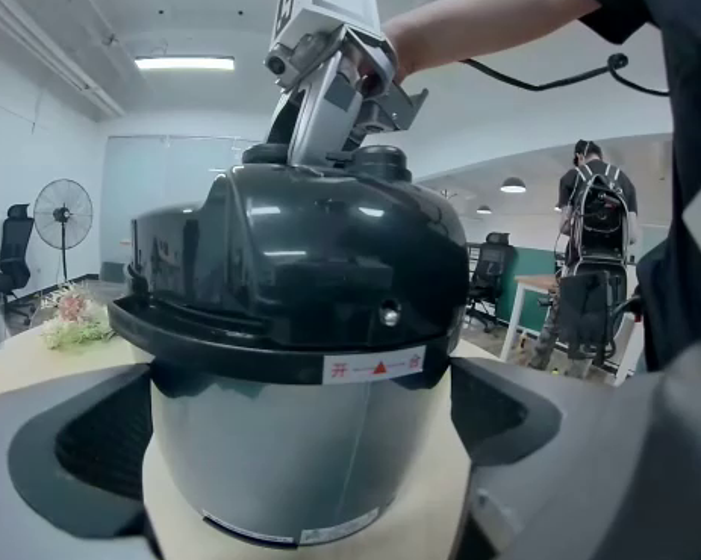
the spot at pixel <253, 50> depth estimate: 2.2 m.
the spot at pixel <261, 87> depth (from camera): 2.9 m.
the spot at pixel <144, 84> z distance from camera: 2.0 m.
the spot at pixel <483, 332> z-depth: 2.5 m.
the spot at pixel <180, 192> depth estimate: 2.8 m.
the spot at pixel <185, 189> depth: 2.8 m.
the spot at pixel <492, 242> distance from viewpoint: 2.9 m.
